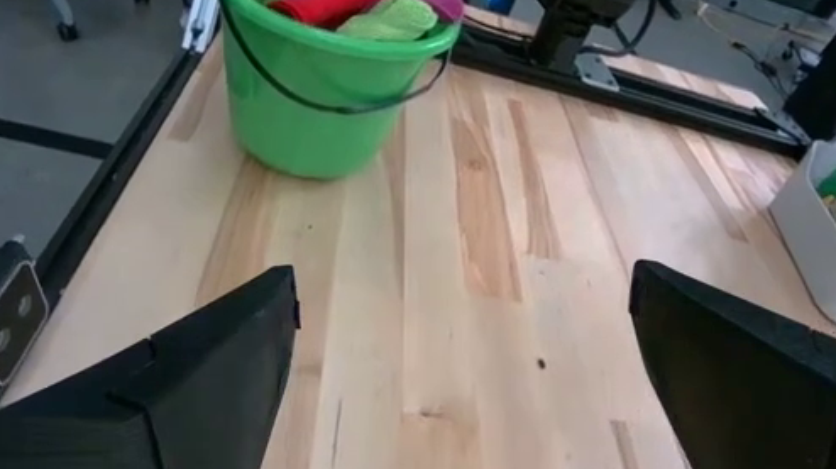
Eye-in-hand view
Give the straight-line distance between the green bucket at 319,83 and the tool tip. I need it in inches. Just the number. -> 9.6
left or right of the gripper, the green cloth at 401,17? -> left
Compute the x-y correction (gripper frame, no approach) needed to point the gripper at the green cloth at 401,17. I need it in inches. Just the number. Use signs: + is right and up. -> (-1.0, 1.7)
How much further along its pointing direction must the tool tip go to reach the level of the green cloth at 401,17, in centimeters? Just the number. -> 24.5
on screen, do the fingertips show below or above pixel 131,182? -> below
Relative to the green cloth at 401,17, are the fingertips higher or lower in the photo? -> lower
